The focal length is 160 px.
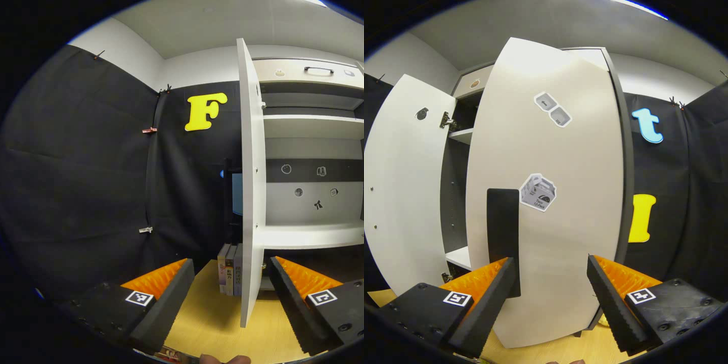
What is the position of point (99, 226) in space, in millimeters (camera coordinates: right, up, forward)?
(-475, -259, 782)

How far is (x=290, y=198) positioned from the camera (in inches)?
22.65

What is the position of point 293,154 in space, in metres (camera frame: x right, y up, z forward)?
(0.472, 0.142, 0.564)

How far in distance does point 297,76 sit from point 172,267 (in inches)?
25.54

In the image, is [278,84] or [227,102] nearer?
[278,84]

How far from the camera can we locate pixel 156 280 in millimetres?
103

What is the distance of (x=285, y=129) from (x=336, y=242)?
1.643 ft

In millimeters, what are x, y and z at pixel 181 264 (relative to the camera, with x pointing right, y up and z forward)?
(-6, -86, 133)

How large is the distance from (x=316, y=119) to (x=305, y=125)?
82mm

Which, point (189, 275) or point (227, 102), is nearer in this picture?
point (189, 275)

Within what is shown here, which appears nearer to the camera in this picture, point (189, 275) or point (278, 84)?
point (189, 275)

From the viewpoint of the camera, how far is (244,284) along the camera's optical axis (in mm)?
208

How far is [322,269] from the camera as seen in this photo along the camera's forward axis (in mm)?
370

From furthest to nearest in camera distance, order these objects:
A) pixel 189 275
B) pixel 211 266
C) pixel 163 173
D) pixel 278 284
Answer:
pixel 163 173, pixel 211 266, pixel 189 275, pixel 278 284

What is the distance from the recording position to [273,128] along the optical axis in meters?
0.504

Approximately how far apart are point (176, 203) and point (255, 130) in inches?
33.70

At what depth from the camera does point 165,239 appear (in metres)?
1.084

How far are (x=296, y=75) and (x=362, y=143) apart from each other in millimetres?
469

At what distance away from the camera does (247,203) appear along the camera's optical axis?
20.2 centimetres

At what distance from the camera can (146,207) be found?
107.8 cm

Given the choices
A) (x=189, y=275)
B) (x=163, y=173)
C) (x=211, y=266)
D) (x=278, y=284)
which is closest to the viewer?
(x=278, y=284)

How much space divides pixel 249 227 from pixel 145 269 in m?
1.062

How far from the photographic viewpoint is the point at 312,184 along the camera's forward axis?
52.3cm
